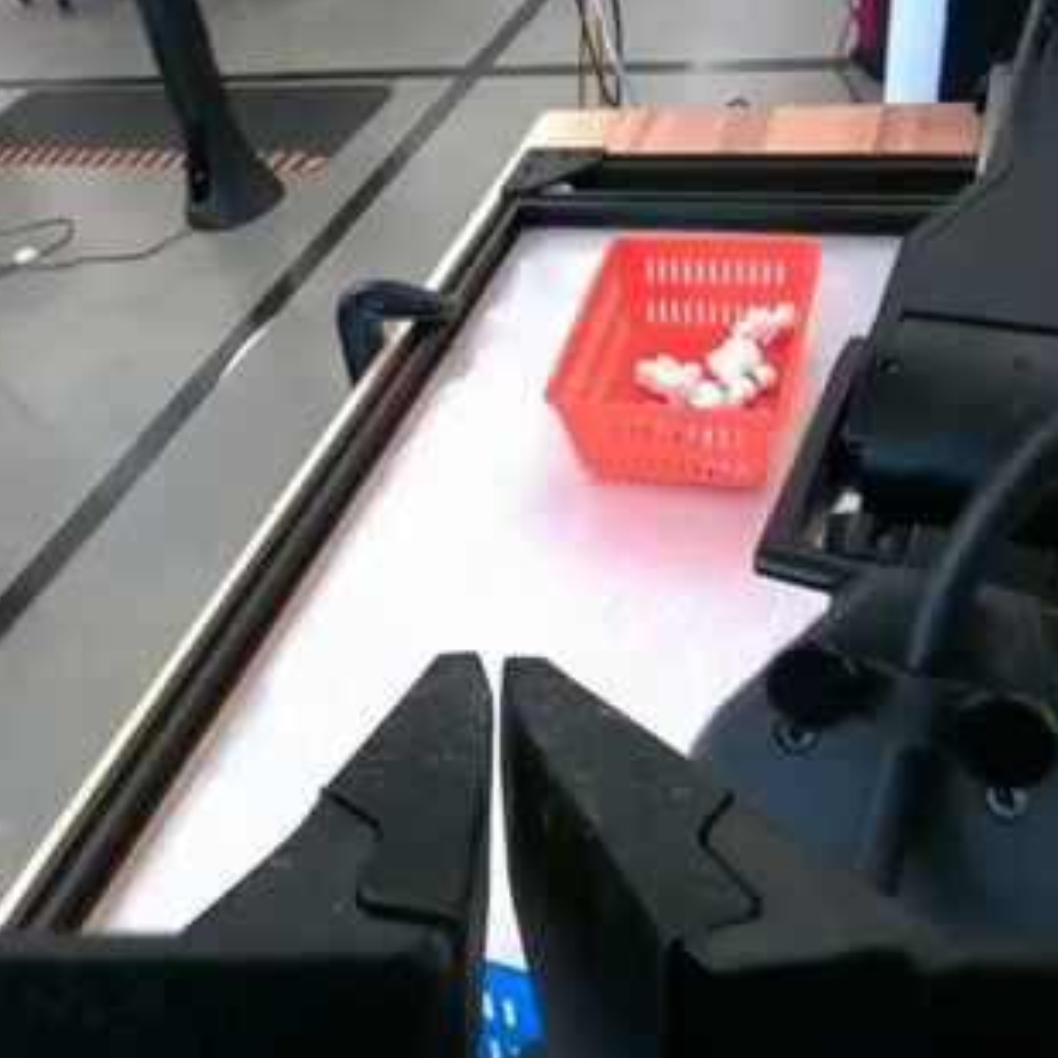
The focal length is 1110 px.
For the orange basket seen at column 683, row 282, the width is 12.6 centimetres.
